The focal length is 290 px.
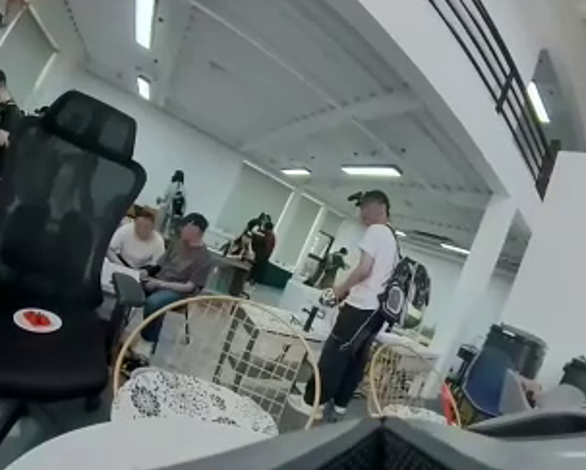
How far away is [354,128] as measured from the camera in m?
3.55

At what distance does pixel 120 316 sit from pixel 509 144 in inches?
125.96

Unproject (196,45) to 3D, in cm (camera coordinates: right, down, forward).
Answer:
(-121.6, -219.8, 327.9)

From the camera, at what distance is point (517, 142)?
267.7 cm

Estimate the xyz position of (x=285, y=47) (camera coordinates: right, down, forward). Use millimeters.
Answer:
(-153, -1791, 2676)

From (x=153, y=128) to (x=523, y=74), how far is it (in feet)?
19.95

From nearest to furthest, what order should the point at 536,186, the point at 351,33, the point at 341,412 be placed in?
the point at 341,412, the point at 351,33, the point at 536,186

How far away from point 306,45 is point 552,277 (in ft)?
11.96

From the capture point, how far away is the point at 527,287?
2708mm

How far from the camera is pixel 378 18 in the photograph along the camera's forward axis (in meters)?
1.51

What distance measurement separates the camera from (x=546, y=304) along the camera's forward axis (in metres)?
2.45

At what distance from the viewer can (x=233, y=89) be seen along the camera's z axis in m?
4.06

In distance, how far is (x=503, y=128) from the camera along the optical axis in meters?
2.23

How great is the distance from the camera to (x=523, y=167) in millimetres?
2500

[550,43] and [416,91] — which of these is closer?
[416,91]

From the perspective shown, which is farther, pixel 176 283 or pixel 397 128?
pixel 397 128

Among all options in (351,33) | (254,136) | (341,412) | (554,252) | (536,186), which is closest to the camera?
(341,412)

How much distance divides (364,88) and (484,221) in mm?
1881

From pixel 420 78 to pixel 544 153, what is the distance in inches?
111.69

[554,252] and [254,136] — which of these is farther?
[254,136]

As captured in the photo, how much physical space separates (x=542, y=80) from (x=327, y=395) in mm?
5443

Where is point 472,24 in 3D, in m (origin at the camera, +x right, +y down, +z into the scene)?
(1.464, -2.010, 2.067)

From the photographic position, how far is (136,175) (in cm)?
111.7
